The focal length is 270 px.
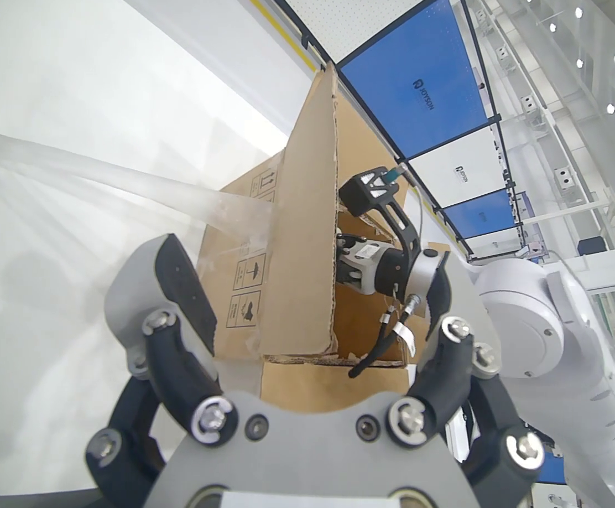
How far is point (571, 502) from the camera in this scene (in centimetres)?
326.1

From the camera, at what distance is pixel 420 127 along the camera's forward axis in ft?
8.788

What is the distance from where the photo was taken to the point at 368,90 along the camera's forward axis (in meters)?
2.350

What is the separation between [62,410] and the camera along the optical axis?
24.0 centimetres

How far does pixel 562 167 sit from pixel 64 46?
7660 mm

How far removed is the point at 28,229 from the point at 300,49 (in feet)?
7.791

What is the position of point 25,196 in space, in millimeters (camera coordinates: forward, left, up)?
(248, 280, 57)

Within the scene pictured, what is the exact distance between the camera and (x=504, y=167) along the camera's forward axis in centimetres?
306.3

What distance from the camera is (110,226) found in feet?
0.989

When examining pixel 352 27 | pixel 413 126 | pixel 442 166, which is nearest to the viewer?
pixel 352 27

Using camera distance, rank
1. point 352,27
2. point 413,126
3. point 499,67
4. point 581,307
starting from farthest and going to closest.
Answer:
point 499,67 → point 413,126 → point 352,27 → point 581,307

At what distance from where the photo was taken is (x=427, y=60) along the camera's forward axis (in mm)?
2037

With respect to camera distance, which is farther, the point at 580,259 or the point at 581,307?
the point at 580,259

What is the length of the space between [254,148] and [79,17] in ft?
0.971

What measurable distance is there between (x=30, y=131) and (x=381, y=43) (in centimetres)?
246.5

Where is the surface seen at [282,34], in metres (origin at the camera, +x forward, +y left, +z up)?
(1.848, 0.189, 1.641)

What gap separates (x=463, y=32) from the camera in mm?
1877

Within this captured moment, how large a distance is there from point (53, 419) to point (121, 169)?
270mm

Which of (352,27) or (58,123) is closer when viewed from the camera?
(58,123)

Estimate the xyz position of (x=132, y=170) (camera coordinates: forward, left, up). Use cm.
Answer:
(32.7, 22.3, 10.6)

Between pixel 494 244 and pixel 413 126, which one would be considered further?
pixel 494 244

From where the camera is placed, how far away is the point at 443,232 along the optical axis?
13.979 ft

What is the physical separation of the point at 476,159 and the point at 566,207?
4516 millimetres
